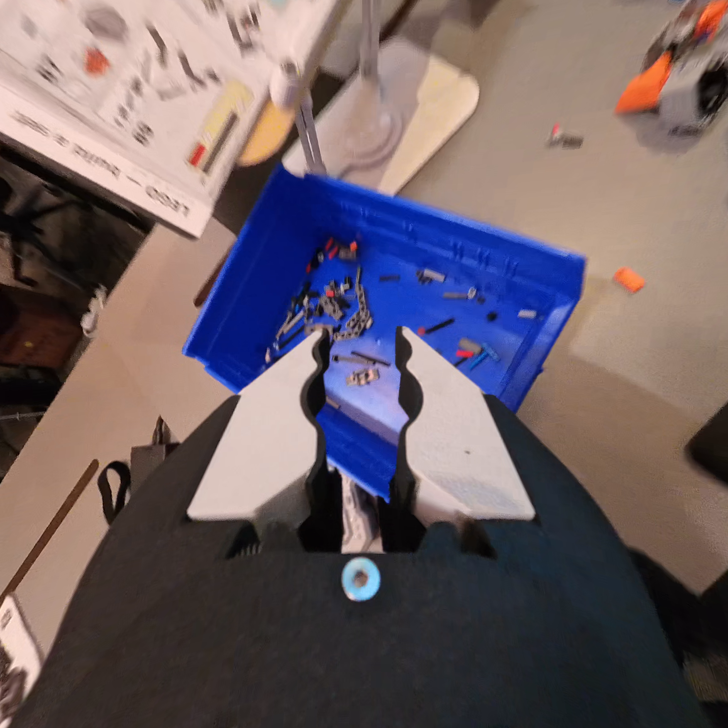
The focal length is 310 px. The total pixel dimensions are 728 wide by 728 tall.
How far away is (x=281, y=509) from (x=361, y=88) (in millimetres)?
505

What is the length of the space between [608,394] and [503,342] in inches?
3.78

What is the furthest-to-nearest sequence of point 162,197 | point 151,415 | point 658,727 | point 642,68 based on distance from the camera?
point 151,415
point 642,68
point 162,197
point 658,727

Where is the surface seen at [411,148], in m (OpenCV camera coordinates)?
(0.056, -0.252, 0.364)

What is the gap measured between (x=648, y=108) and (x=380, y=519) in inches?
18.41

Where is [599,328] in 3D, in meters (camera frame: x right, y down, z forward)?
(0.213, -0.032, 0.281)

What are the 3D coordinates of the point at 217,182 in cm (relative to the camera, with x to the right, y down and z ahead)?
(-10.4, -12.9, 22.2)

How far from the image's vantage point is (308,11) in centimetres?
20.6

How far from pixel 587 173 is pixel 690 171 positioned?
0.077 m

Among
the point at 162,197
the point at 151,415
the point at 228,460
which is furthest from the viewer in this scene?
the point at 151,415

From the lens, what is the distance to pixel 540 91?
12.83 inches

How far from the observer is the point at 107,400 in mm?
509

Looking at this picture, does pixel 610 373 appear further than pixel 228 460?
Yes

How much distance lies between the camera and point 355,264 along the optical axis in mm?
370

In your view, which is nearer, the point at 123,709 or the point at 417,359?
the point at 123,709

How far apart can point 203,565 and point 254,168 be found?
0.522m

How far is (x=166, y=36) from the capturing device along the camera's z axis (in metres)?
0.196

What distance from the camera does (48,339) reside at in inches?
66.55

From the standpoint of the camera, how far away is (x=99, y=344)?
1.748 feet

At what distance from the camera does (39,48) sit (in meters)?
0.177

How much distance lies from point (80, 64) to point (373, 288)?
0.266m

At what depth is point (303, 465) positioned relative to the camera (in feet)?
0.235

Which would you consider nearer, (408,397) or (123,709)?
(123,709)
